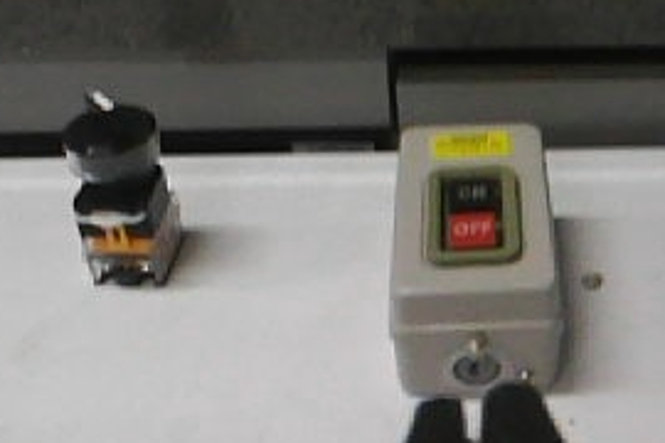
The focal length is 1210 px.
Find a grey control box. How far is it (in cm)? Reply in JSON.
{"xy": [479, 294], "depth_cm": 40.1}
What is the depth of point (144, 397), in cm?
43.2
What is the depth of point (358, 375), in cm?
44.0
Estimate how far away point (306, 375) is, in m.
0.441
